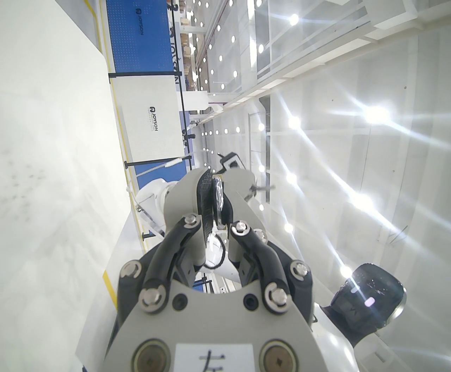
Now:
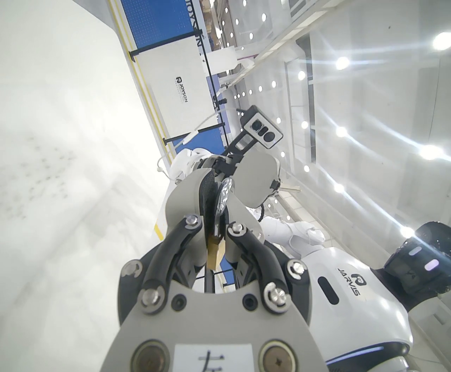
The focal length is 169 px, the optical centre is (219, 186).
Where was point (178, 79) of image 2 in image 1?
[152, 108]
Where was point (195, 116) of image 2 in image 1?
[163, 144]
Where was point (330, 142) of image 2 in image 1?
[281, 186]
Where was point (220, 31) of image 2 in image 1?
[196, 76]
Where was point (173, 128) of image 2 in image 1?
[139, 152]
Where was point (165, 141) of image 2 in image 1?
[126, 164]
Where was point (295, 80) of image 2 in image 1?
[256, 129]
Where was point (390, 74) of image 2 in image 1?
[330, 137]
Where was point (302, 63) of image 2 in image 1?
[262, 117]
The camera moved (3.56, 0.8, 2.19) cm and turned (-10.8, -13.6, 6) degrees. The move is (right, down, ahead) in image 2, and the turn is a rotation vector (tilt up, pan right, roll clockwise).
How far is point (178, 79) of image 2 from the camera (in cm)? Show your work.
Match in image 1: (152, 108)
Lens distortion: small
With the camera's turn undone = (152, 108) rotated by (10.8, 13.6, -6) degrees = (181, 79)
Disparity in x = 181 − 178 = 3 px, too small to triangulate
Estimated depth ≈ 265.7 cm
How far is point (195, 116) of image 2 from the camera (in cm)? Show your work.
Match in image 1: (163, 144)
Lens distortion: small
With the camera's turn undone = (163, 144) rotated by (10.8, 13.6, -6) degrees = (197, 116)
Disparity in x = 197 − 195 = 2 px, too small to triangulate
Estimated depth ≈ 292.2 cm
